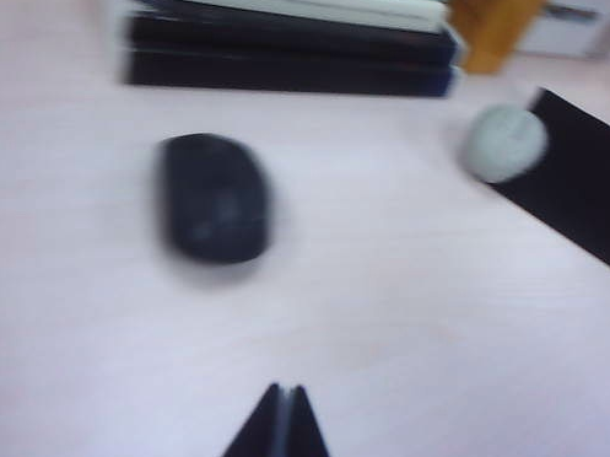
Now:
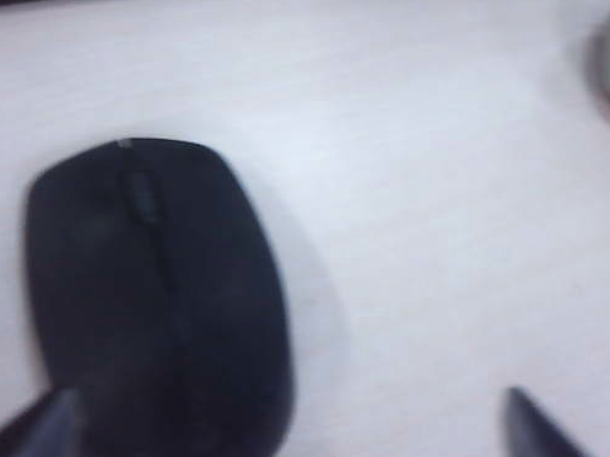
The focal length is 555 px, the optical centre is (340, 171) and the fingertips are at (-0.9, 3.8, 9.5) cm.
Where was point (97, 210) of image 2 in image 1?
[195, 148]
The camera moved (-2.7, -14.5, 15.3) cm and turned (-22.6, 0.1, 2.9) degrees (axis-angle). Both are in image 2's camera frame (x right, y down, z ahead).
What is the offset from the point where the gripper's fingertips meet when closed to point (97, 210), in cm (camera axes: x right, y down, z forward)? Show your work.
Match in image 1: (195, 148)
Lens distortion: small
Corrected for the turn = (195, 148) rotated by (22.6, -0.1, -2.9) degrees = (172, -79)
Parallax in y = -79 - 210 = -289 px
Pixels from centre = -79 - 171 = -250 px
Depth = (focal length * move down - pixels from centre * move ahead) / parallax = (555 * (-14.5) - (-250) * 15.3) / (-289) = (-8047.5 - (-3825)) / (-289) = -4222.5 / (-289) = 14.6 cm
Right of the camera = (x - centre x) * depth / focal length = (97 - 340) * 14.6 / 555 = -6.4 cm
Down from the camera = (y - centre y) * depth / focal length = (210 - 171) * 14.6 / 555 = 1.0 cm
From the fingertips = (right, down, depth) - fingertips = (-6.4, 1.0, 14.6) - (-0.9, 3.8, 9.5) = (-5.5, -2.8, 5.1) cm
If I closed now, would that point be between the fingertips? no
